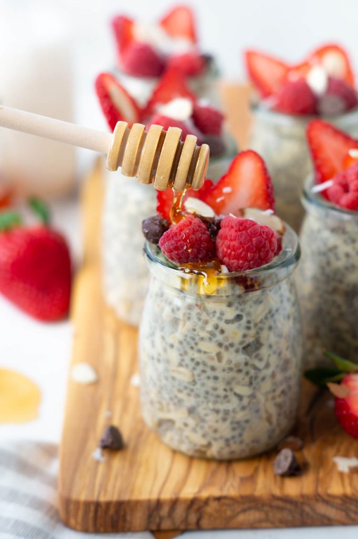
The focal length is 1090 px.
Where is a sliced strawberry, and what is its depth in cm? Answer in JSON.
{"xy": [242, 186], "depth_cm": 43.0}
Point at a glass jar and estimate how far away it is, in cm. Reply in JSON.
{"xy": [221, 356], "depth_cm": 41.2}
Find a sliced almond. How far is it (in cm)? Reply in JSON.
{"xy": [264, 219], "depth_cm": 42.2}
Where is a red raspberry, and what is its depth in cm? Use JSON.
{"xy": [245, 243], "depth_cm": 39.5}
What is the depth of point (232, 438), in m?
0.432
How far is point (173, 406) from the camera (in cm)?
43.2
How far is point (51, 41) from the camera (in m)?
0.634
